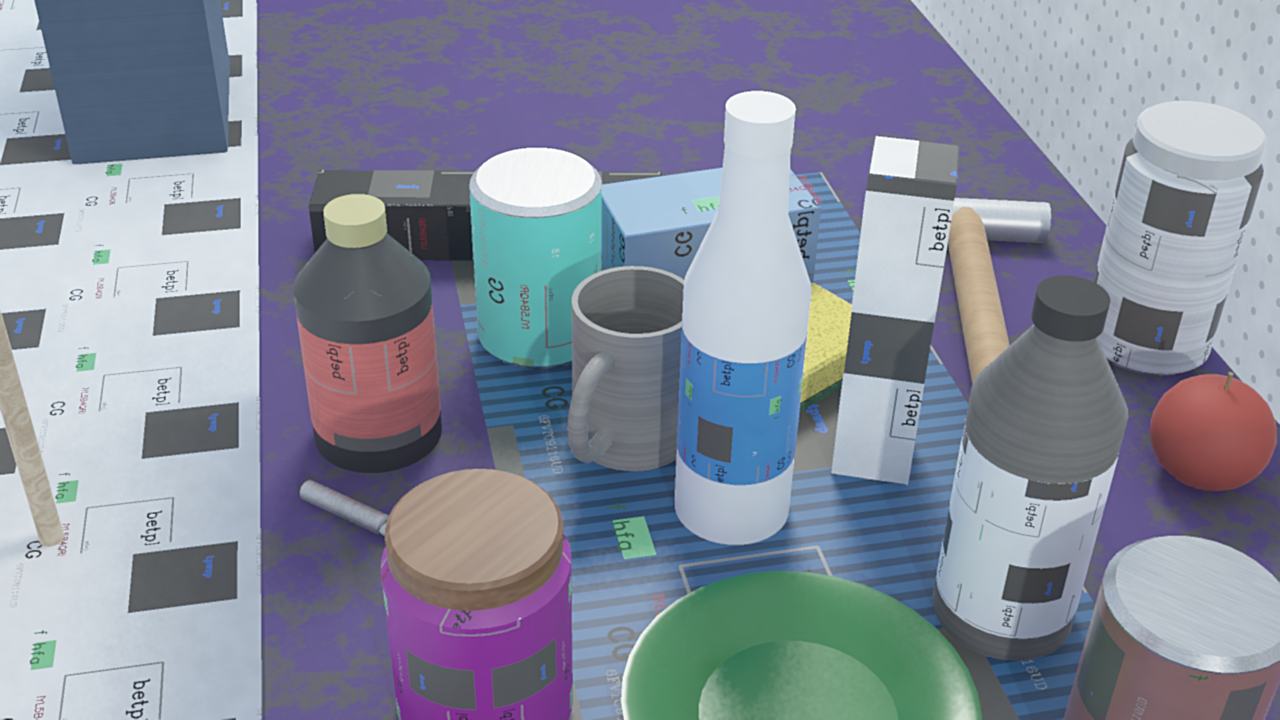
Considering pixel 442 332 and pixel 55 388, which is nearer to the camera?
pixel 442 332

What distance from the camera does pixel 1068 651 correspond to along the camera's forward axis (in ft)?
2.334

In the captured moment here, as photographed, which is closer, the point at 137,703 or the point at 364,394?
the point at 364,394

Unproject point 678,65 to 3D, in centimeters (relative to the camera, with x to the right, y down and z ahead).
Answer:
(3.1, -23.8, 121.5)

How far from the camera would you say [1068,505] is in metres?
0.649

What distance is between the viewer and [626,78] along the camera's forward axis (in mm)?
1195

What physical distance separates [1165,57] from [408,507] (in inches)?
37.09

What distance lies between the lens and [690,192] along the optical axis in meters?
0.914

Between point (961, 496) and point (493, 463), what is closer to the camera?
point (961, 496)

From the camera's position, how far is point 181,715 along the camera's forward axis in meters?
1.560

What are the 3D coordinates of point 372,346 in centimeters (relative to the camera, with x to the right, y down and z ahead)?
(-13.5, -0.7, 75.7)

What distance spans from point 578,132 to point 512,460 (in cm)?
37.8

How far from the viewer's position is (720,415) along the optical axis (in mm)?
719

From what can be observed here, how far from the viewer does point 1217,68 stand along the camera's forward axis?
123.3 centimetres

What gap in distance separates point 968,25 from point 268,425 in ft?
3.696

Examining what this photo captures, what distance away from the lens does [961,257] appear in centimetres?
94.8

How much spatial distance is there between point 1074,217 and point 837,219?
0.538ft
